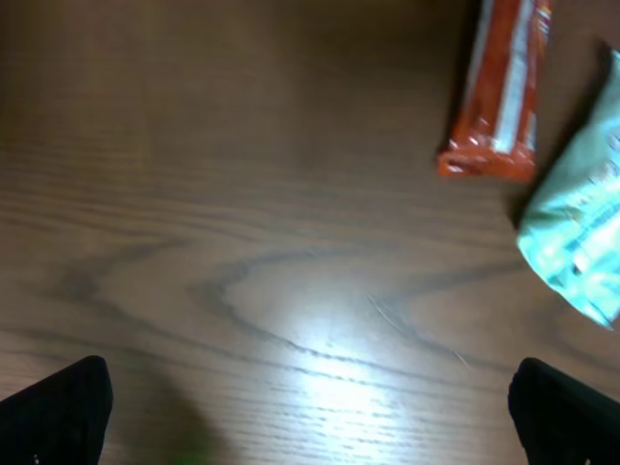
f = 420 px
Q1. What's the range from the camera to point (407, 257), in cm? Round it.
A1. 26 cm

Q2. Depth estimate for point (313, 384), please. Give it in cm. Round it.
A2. 27 cm

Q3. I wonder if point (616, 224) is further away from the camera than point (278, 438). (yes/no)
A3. no

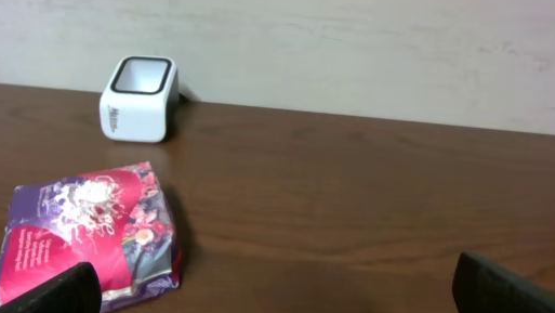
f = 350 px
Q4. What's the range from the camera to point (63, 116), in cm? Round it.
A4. 53 cm

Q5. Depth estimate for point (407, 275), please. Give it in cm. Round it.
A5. 32 cm

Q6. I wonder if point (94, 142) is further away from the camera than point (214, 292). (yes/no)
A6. yes

